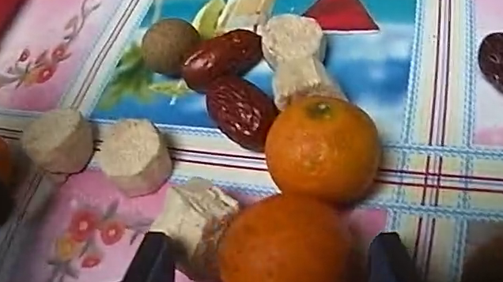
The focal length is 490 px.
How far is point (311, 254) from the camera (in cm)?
10.2
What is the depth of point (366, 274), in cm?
12.2
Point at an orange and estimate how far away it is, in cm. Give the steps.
Location: (324, 144)
Opposite edges: (268, 135), (380, 161)
Apparent size = √((380 - 268)² + (161 - 135)²) = 115 px
Real size ≈ 3.0 cm
Depth = focal length × real size / apparent size = 490 × 3.0 / 115 = 12.8 cm
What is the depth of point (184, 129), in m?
0.168
